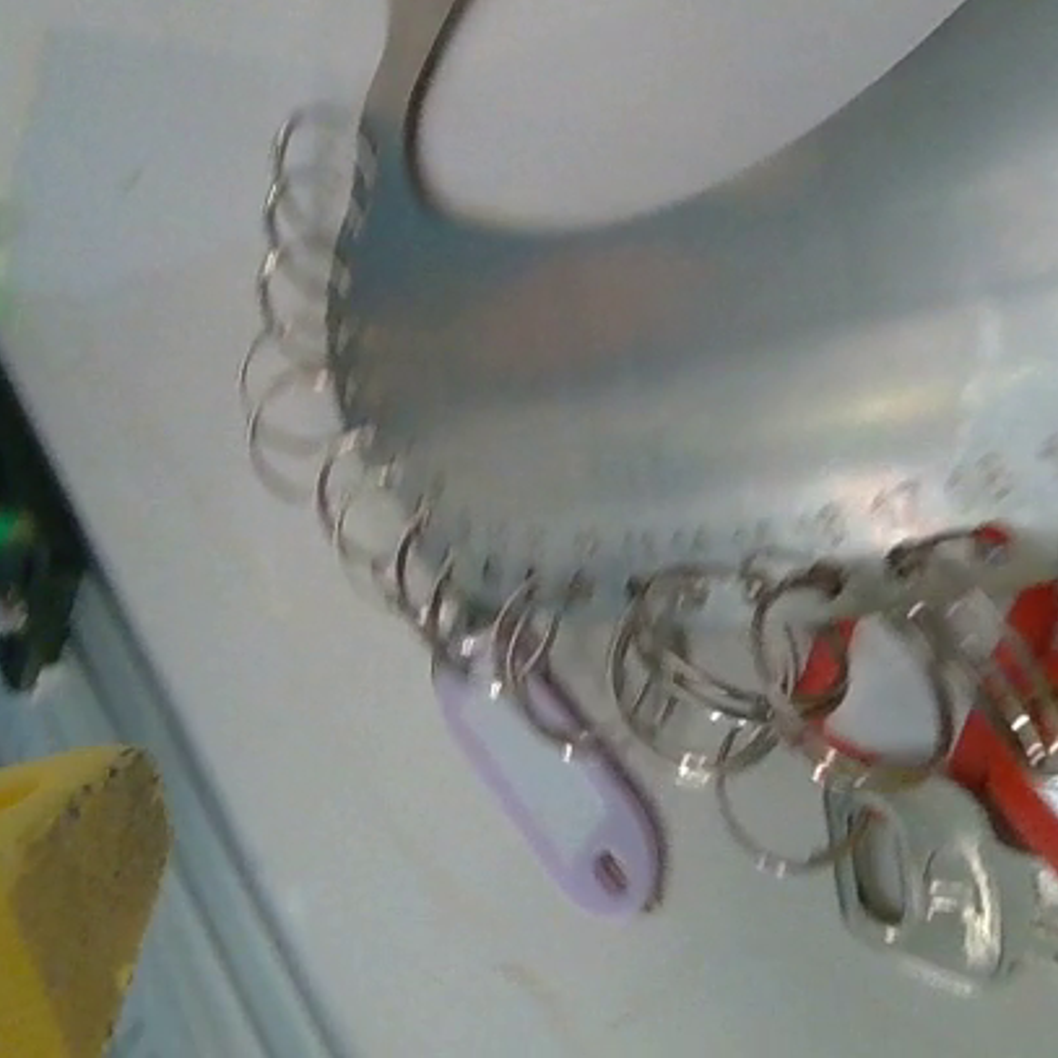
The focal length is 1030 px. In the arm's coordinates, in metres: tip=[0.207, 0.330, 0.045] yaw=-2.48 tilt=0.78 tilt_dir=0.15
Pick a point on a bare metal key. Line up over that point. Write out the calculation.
Bare metal key: pixel (921, 887)
Where the gripper would land: (811, 702)
Gap right in the picture: about 0.013 m
Gap up in the picture: about -0.019 m
Picture right, in the arm's axes = (cos(yaw), sin(yaw)) = (cos(-2.48), sin(-2.48)) = (-0.789, -0.614)
Picture up, in the arm's axes = (-sin(yaw), cos(yaw)) = (0.614, -0.789)
Move = gap right * picture right + gap up * picture up = 0.013 * (-0.789, -0.614) + (-0.019) * (0.614, -0.789) = (-0.022, 0.007) m
Goal = tip + move = (0.207, 0.330) + (-0.022, 0.007) = (0.185, 0.337) m
Length of the move = sqrt((-0.022)^2 + 0.007^2) = 0.023 m
Already lined up (within 0.02 m)? 0.023 >= 0.02, so no
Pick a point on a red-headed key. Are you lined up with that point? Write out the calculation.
Red-headed key: pixel (1017, 708)
Where the gripper would land: (811, 702)
Gap right in the picture: about 0.024 m
Gap up in the picture: about 0.006 m
Picture right, in the arm's axes = (cos(yaw), sin(yaw)) = (cos(-2.48), sin(-2.48)) = (-0.789, -0.614)
Picture up, in the arm's axes = (-sin(yaw), cos(yaw)) = (0.614, -0.789)
Move = gap right * picture right + gap up * picture up = 0.024 * (-0.789, -0.614) + 0.006 * (0.614, -0.789) = (-0.015, -0.019) m
Goal = tip + move = (0.207, 0.330) + (-0.015, -0.019) = (0.192, 0.311) m
Length of the move = sqrt((-0.015)^2 + (-0.019)^2) = 0.024 m
Lined up (within 0.02 m)? 0.024 >= 0.02, so no
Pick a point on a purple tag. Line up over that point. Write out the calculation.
Purple tag: pixel (557, 814)
Where the gripper would land: (811, 702)
Gap right in the picture: about -0.046 m
Gap up in the picture: about -0.031 m
Picture right, in the arm's axes = (cos(yaw), sin(yaw)) = (cos(-2.48), sin(-2.48)) = (-0.789, -0.614)
Picture up, in the arm's axes = (-sin(yaw), cos(yaw)) = (0.614, -0.789)
Move = gap right * picture right + gap up * picture up = -0.046 * (-0.789, -0.614) + (-0.031) * (0.614, -0.789) = (0.017, 0.053) m
Goal = tip + move = (0.207, 0.330) + (0.017, 0.053) = (0.224, 0.383) m
Length of the move = sqrt(0.017^2 + 0.053^2) = 0.056 m
Already lined up (within 0.02 m)? 0.056 >= 0.02, so no
